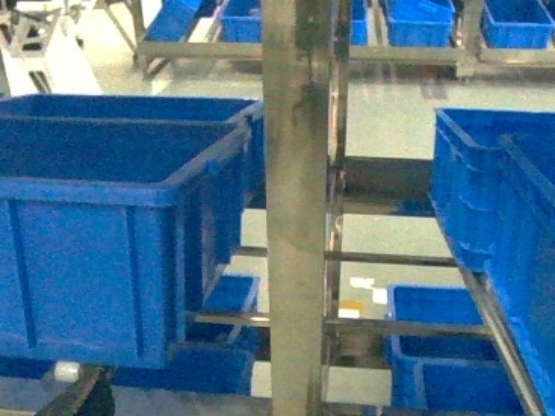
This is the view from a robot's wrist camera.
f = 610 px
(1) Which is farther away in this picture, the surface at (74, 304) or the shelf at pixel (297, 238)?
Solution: the surface at (74, 304)
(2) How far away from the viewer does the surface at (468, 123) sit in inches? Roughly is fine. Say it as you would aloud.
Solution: forty-two inches
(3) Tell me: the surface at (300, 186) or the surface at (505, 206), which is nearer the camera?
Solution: the surface at (300, 186)
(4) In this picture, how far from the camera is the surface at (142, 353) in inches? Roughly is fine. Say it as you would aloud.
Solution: twenty-one inches
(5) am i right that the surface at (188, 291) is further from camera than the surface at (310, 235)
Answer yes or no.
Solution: yes
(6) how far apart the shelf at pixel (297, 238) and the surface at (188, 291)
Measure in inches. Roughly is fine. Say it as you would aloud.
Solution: nine inches
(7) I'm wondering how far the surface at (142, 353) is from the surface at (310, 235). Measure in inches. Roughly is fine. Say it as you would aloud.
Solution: nine inches
